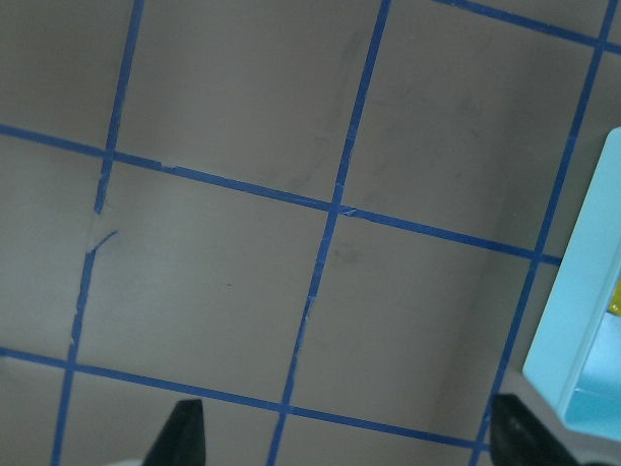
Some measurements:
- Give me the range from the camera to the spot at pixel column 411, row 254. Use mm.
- 529 mm.
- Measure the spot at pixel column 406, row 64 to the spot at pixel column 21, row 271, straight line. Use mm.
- 471 mm.
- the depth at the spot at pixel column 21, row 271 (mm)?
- 513 mm.
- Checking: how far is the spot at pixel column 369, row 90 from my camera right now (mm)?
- 500 mm.
